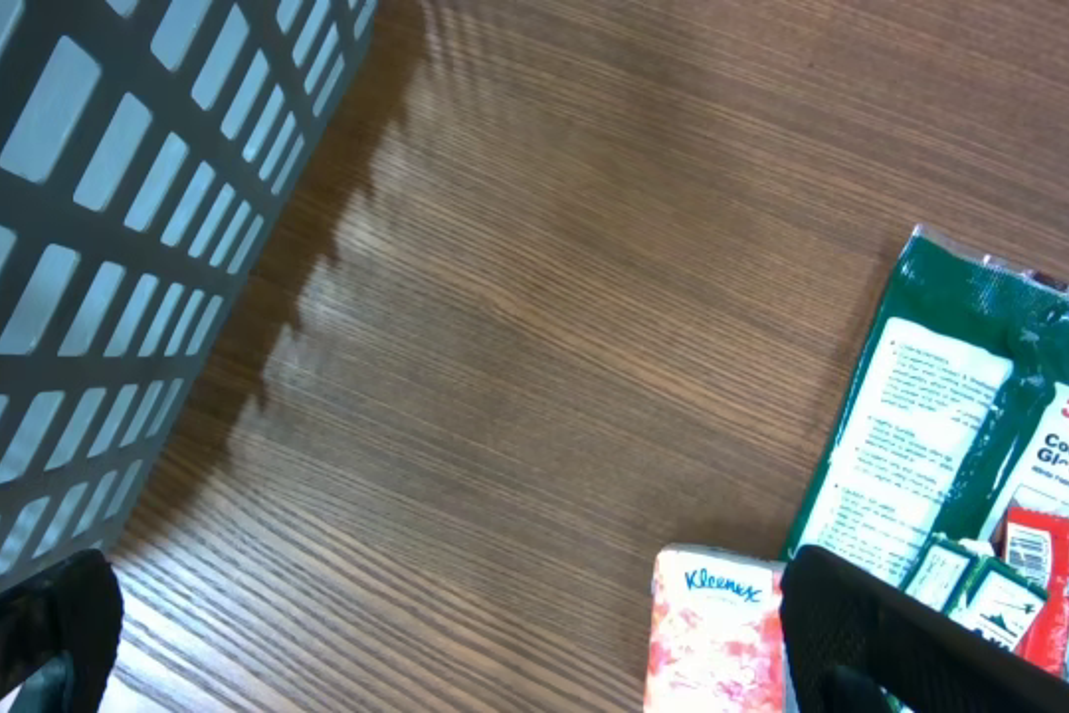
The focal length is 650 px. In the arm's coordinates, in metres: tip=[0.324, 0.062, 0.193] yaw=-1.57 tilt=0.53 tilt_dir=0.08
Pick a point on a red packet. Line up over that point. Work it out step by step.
Red packet: pixel (1044, 535)
Where the gripper would land: (472, 464)
Gap right in the image ≈ 0.241 m
Gap up in the image ≈ -0.025 m
Image right, in the arm's axes = (cos(yaw), sin(yaw)) = (cos(-1.57), sin(-1.57)) = (0.001, -1.000)
Image up, in the arm's axes = (-sin(yaw), cos(yaw)) = (1.000, 0.001)
Move = gap right × image right + gap up × image up = 0.241 × (0.001, -1.000) + (-0.025) × (1.000, 0.001) = (-0.025, -0.241) m
New position = tip + move = (0.324, 0.062) + (-0.025, -0.241) = (0.299, -0.179) m
Length of the move = √((-0.025)² + (-0.241)²) = 0.242 m
Lined up already (within 0.02 m)? 0.242 ≥ 0.02, so no
